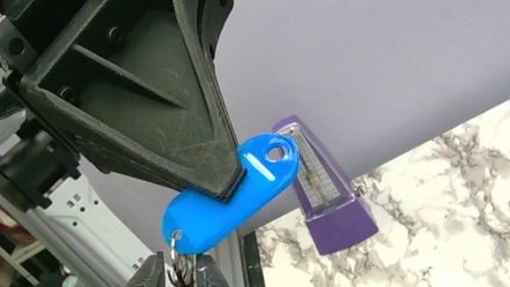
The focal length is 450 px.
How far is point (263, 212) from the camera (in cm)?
85.3
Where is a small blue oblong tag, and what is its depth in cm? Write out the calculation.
Location: (204, 219)
Edges: (167, 243), (294, 142)
Span in pixels = √((294 - 167)² + (243 - 142)²) = 162 px
Actual span ≈ 4.9 cm
Depth = focal length · actual span / span in pixels = 450 · 4.9 / 162 = 13.6 cm
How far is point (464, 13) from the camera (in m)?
0.666
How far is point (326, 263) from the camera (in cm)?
66.6
